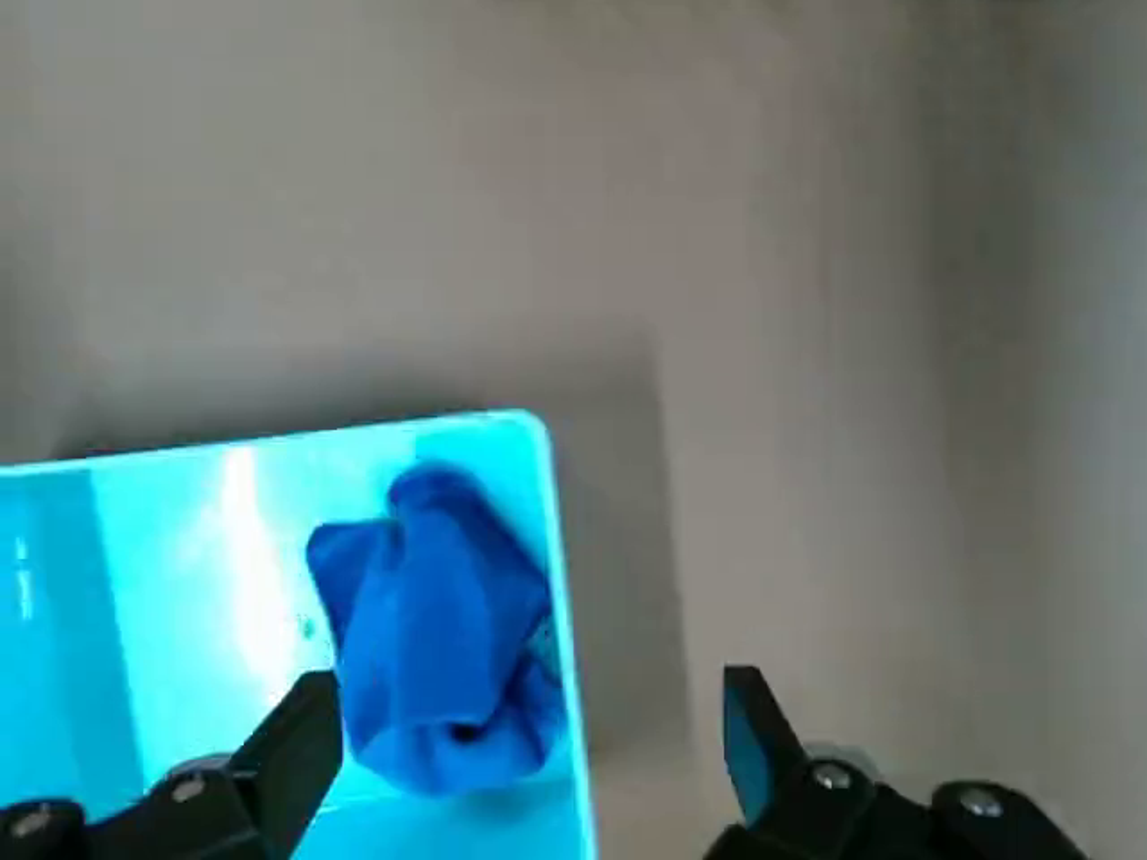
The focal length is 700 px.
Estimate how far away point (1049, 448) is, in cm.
40.6
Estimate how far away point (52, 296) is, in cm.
39.4
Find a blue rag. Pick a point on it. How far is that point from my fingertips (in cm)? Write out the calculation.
Where the fingertips would meet: pixel (537, 676), depth ≈ 15.6 cm
Blue rag: pixel (436, 601), depth ≈ 35.4 cm
Ahead = object depth − fingertip depth = 35.4 − 15.6 = 19.8 cm
Right of the fingertips ≈ -6.3 cm
Down from the fingertips ≈ 3.1 cm
Total distance = √(ahead² + right² + down²) = √(19.8² + (-6.3)² + 3.1²) = 21.0 cm
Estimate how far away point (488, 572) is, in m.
0.370
